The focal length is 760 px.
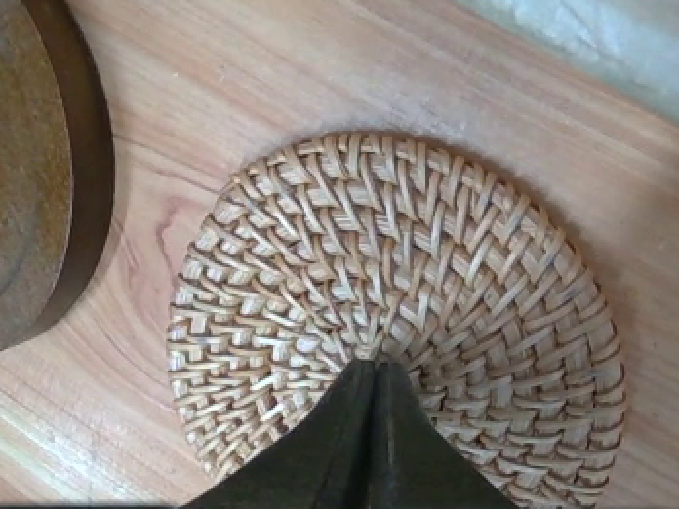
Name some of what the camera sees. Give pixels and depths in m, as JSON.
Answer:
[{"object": "tan woven coaster", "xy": [434, 248], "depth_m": 0.140}]

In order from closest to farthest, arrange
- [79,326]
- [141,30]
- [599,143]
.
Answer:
[599,143], [141,30], [79,326]

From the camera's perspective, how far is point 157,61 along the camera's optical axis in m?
0.16

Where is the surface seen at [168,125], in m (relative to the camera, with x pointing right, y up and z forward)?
(-0.035, 0.027, 0.164)

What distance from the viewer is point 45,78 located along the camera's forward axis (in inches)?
6.26

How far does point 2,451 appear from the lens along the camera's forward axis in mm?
213

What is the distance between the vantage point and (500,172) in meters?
0.14

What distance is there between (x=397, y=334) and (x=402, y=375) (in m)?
0.01

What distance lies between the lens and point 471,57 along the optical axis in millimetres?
133

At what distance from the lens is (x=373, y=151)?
5.56 inches

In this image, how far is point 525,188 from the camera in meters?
0.14

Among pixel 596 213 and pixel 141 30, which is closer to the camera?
pixel 596 213

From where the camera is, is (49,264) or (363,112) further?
(49,264)

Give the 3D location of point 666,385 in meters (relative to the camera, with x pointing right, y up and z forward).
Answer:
(0.059, -0.024, 0.132)

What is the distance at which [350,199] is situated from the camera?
14.5 cm

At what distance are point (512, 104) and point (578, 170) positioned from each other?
1.6cm

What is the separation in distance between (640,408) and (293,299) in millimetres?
70

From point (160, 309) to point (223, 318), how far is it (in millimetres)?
23
